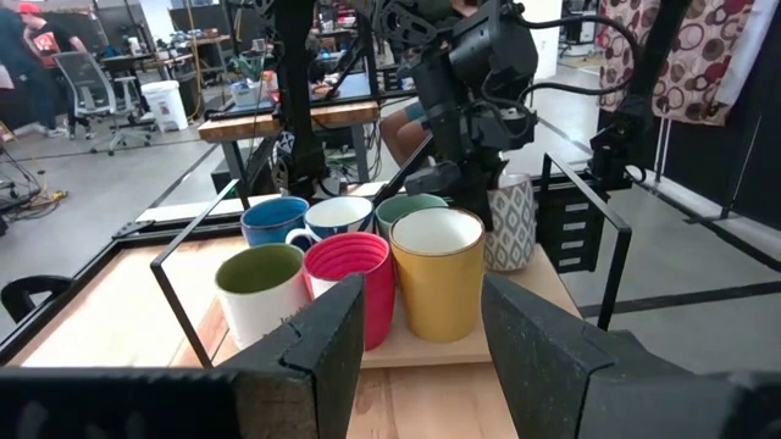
Input: Euclidean distance, fingertips → the blue mug at 261,220? Round it.
Output: 44 centimetres
Input: Which way is the grey-patterned mug at 510,242 from the fingertips, left or right, and how far? Round it.
Output: right 13 centimetres
Input: Would the gripper still be short of the grey-patterned mug at 510,242 after advancing 80 centimetres in the direction it points? Yes or no?
Output: no
